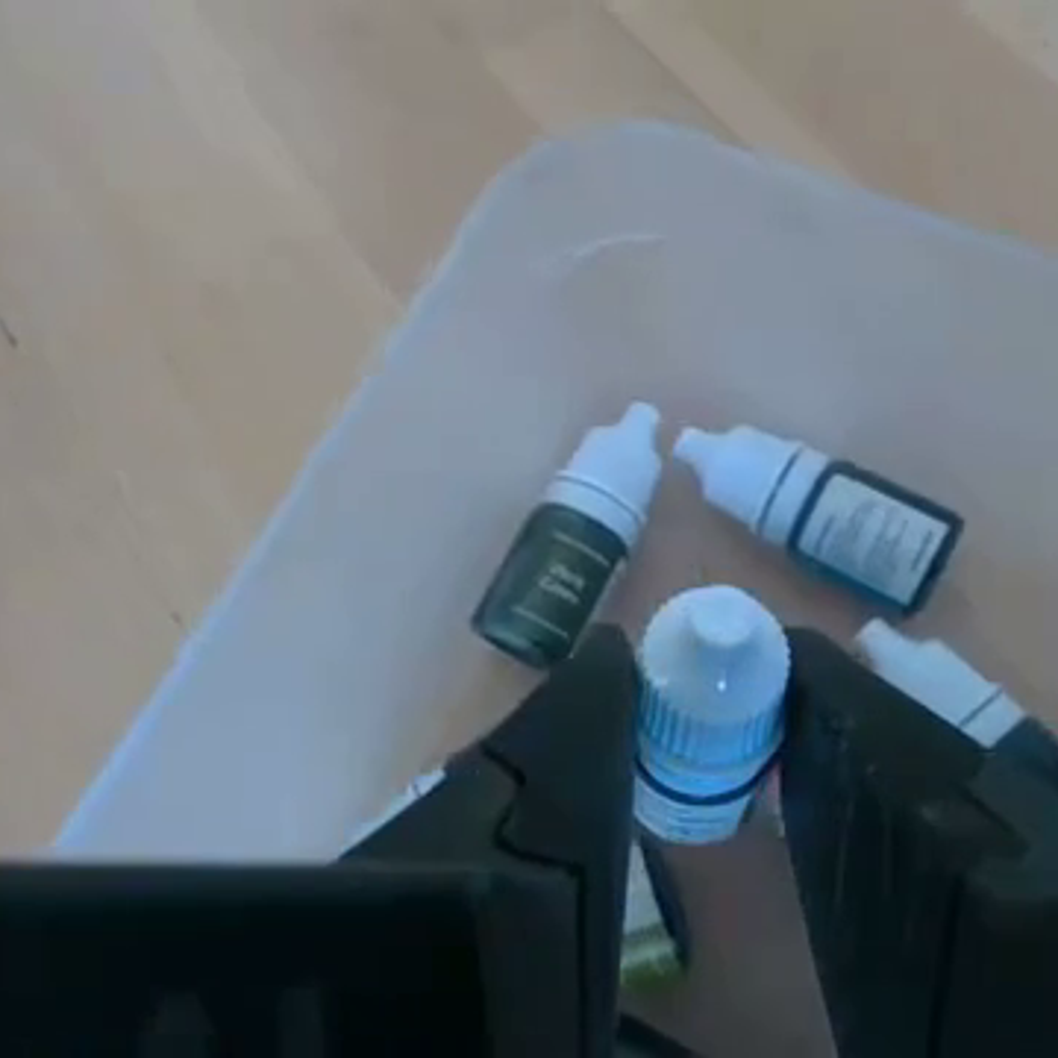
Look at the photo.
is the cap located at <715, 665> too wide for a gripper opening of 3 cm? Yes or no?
No

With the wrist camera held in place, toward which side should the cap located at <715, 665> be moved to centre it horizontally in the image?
Left

